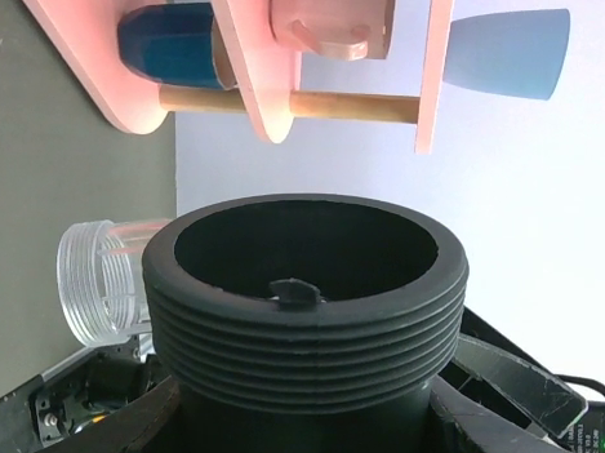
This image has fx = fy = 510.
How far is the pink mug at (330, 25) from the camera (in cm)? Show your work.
Real size ~ 11.3 cm
Edge pixels: (272, 25), (391, 25)
Size in pixels = 391 - 272 = 119 px
Distance = focal length * real size / size in pixels = 510 * 11.3 / 119 = 48.4 cm
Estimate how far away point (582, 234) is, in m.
0.701
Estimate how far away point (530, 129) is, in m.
0.669
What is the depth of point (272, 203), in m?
0.112
